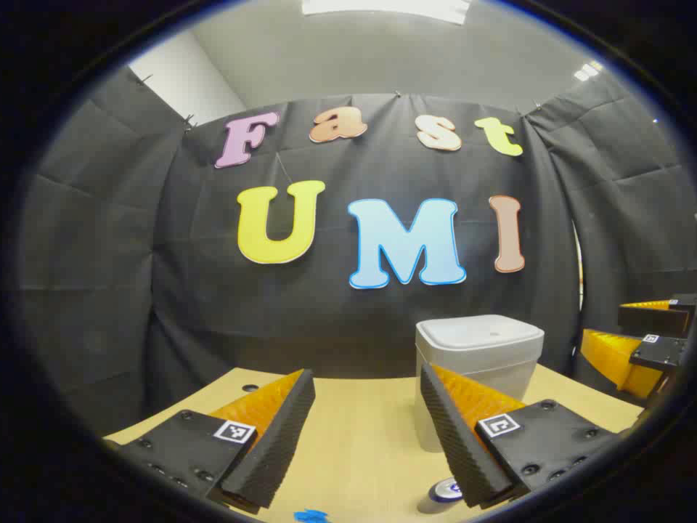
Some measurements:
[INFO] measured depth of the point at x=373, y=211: 570 millimetres
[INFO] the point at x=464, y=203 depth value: 577 millimetres
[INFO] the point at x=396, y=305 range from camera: 574 millimetres
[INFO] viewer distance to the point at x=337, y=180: 620 millimetres
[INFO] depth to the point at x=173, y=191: 661 millimetres
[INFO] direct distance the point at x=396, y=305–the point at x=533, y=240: 495 millimetres
